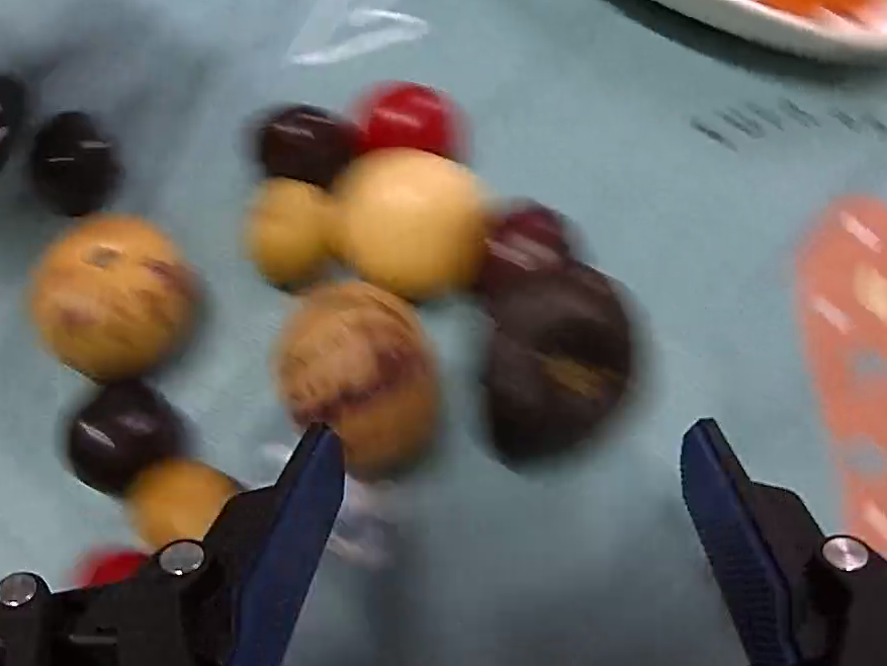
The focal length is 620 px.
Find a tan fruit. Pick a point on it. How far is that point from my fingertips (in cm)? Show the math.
Where the fingertips would meet: pixel (524, 445), depth: about 12.9 cm
Tan fruit: pixel (357, 371), depth: about 12.8 cm
Forward = object depth - fingertip depth = 12.8 - 12.9 = -0.1 cm
Right of the fingertips: about -3.5 cm
Down from the fingertips: about -1.6 cm
Total distance = sqrt(forward^2 + right^2 + down^2) = sqrt((-0.1)^2 + (-3.5)^2 + (-1.6)^2) = 3.8 cm
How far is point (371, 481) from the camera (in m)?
0.144
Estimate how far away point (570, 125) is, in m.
0.207
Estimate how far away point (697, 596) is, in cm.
13.9
